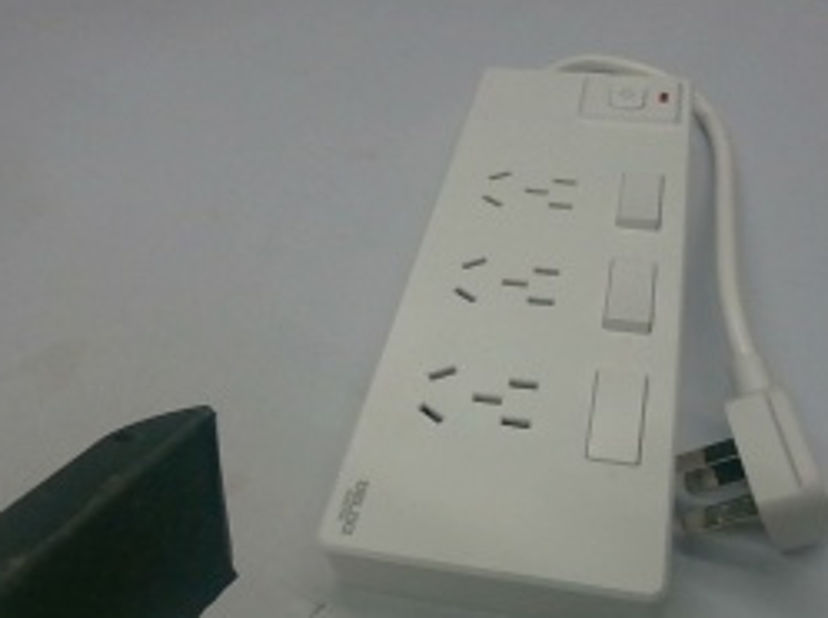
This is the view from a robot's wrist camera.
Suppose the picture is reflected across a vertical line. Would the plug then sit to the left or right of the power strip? left
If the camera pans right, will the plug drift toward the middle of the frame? yes
